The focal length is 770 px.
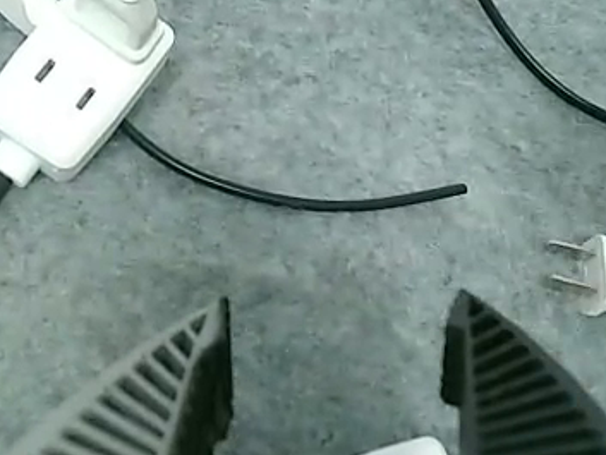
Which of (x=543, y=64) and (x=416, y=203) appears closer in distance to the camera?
(x=416, y=203)

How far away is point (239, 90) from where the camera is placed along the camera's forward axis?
0.798ft

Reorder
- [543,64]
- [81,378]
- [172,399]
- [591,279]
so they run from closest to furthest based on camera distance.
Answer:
[172,399] < [81,378] < [591,279] < [543,64]

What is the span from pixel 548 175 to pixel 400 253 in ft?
0.227

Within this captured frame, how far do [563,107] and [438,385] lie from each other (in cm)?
12.9

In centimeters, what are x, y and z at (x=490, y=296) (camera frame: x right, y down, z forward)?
(5.5, 2.0, 22.9)

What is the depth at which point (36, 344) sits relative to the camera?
185mm

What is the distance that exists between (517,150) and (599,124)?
0.042 metres

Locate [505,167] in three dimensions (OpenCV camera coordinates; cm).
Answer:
(6.8, -2.0, 25.9)

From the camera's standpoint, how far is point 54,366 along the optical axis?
0.184m

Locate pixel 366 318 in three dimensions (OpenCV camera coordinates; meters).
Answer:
(0.018, 0.025, 0.214)

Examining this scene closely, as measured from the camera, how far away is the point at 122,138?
221 mm

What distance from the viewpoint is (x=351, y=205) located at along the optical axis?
0.229m

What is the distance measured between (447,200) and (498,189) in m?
0.021

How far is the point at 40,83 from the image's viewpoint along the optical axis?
0.633 feet

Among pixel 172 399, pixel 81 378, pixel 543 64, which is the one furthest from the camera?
pixel 543 64

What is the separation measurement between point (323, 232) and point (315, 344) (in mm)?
35

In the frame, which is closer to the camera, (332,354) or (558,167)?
(332,354)

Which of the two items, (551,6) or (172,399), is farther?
(551,6)

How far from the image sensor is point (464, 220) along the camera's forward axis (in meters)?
0.242

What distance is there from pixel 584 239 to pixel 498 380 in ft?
0.504

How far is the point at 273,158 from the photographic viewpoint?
233 millimetres

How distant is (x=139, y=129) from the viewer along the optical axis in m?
0.225
